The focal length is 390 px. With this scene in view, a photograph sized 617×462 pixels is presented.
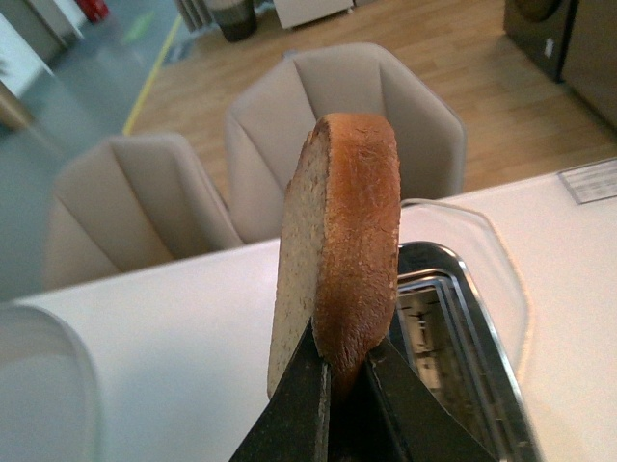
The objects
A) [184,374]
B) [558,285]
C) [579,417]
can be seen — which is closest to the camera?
[579,417]

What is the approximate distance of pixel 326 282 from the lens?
3.03 inches

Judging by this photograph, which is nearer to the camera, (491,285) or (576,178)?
(491,285)

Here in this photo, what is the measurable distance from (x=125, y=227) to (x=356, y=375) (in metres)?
0.895

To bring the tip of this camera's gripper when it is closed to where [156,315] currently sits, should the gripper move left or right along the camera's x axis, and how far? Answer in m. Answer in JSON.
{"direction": "left", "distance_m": 0.281}

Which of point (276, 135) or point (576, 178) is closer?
point (576, 178)

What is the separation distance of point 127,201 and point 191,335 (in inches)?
14.45

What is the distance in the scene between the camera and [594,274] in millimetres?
505

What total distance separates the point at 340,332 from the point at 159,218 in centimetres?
84.1

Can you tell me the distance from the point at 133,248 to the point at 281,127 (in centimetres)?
45.1

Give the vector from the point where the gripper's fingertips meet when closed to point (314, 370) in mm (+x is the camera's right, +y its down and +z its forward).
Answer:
(-7, 3, -28)

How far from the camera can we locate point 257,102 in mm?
755

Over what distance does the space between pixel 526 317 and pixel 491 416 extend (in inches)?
10.50

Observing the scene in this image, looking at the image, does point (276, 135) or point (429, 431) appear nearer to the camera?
point (429, 431)

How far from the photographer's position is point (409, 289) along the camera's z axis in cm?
35.7

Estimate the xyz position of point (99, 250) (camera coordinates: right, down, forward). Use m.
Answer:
(-0.484, 0.036, 0.886)

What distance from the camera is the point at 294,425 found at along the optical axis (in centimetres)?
6.2

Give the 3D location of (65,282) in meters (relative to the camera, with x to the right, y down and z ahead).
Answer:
(-0.533, 0.104, 0.834)

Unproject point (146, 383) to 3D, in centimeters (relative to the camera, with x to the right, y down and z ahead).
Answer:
(-25.8, 23.6, 60.5)

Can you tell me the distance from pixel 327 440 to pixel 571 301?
1.801 ft

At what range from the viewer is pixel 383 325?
0.257ft

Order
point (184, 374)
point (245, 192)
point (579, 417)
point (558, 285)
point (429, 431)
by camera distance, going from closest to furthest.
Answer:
point (429, 431), point (579, 417), point (558, 285), point (184, 374), point (245, 192)

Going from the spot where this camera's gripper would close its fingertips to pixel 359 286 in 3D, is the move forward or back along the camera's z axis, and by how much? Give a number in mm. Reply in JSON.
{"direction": "back", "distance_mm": 23}

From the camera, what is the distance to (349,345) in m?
0.076

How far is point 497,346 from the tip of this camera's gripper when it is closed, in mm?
251

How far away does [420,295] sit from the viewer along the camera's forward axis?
14.12 inches

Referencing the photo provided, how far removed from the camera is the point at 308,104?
78.2 centimetres
